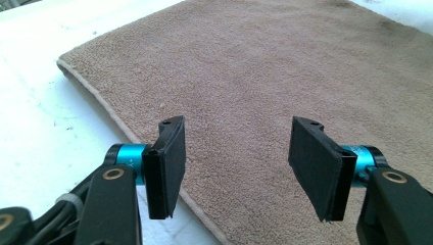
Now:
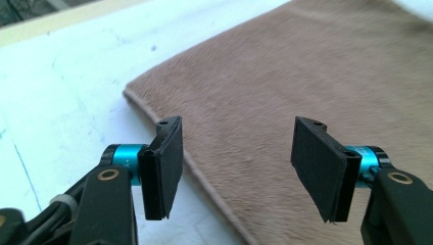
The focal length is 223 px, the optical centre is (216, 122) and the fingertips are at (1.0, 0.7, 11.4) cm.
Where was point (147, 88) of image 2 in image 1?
[81, 60]
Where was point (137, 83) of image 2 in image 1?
[71, 55]
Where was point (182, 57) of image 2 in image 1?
[114, 34]
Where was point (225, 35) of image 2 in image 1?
[155, 15]
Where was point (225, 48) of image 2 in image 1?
[153, 24]
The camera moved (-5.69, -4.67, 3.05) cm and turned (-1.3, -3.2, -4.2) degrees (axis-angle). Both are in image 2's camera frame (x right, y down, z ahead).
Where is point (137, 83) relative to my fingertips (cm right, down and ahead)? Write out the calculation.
In image 1: (71, 55)
Lens distortion: small
Corrected for the turn = (71, 55) rotated by (1.3, 3.2, 4.2) degrees = (92, 42)
Shift in x = 92 − 137 = -45 px
Pixels from centre = 92 − 216 = -124 px
Depth = (focal length × move right − pixels from centre × move ahead) / shift = (223 × (-5.69) − (-124) × 3.05) / (-45) = (-1268.87 − (-378.2)) / (-45) = -890.67 / (-45) = 19.8 cm
Right of the camera = (x − centre x) × depth / focal length = (137 − 216) × 19.8 / 223 = -7.0 cm
Down from the camera = (y − centre y) × depth / focal length = (83 − 122) × 19.8 / 223 = -3.5 cm
From the fingertips = (right, down, depth) − fingertips = (-7.0, -3.5, 19.8) − (1.0, 0.7, 11.4) = (-8.0, -4.2, 8.4) cm
Would closing now pinch that exact spot? no
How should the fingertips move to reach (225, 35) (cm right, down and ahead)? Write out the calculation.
In image 1: (155, 15)
Lens distortion: small
Corrected for the turn = (155, 15) rotated by (1.3, 3.2, 4.2) degrees = (176, 6)
Shift in x = 176 − 225 = -49 px
Pixels from centre = 176 − 216 = -40 px
Depth = (focal length × move right − pixels from centre × move ahead) / shift = (223 × (-5.69) − (-40) × 3.05) / (-49) = (-1268.87 − (-122)) / (-49) = -1146.87 / (-49) = 23.4 cm
Right of the camera = (x − centre x) × depth / focal length = (225 − 216) × 23.4 / 223 = 0.9 cm
Down from the camera = (y − centre y) × depth / focal length = (35 − 122) × 23.4 / 223 = -9.1 cm
From the fingertips = (right, down, depth) − fingertips = (0.9, -9.1, 23.4) − (1.0, 0.7, 11.4) = (-0.1, -9.8, 12.0) cm
Would closing now pinch that exact spot? no
